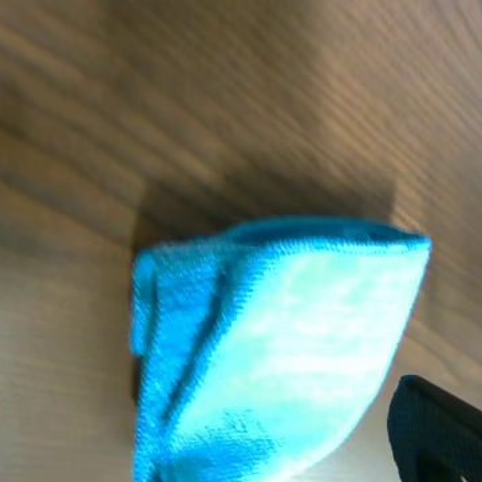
[request] Based on this wrist cam shot, is the blue cloth at pixel (x=273, y=301) left of where the TCP is now? Return a boolean.
[reply] False
[request] How far must the end effector move forward until its tips are level with the blue cloth at pixel (x=273, y=301)? (Unit: inches) Roughly is fine.
[reply] ~3 in.
